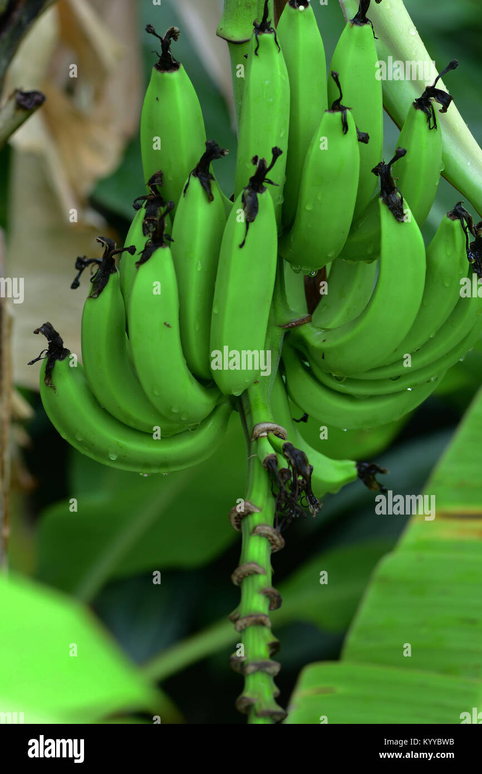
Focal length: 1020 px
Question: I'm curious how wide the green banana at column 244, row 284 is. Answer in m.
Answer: I'd estimate 0.032 m.

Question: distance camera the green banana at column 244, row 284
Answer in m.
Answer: Roughly 0.568 m.

